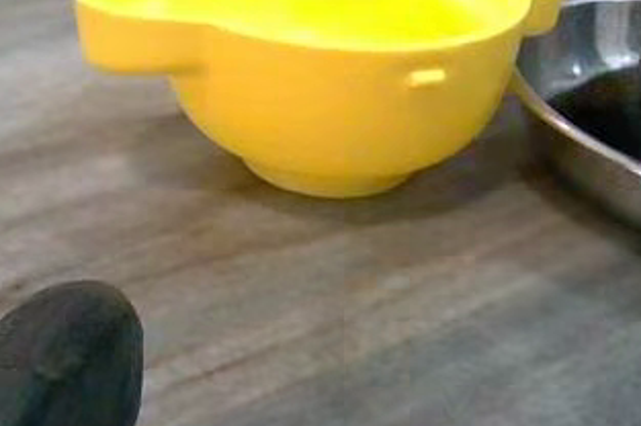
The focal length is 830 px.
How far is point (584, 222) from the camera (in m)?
0.25
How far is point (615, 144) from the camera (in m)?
0.25
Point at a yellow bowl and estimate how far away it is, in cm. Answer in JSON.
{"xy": [322, 44], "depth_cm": 19.4}
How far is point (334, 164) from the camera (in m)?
0.22
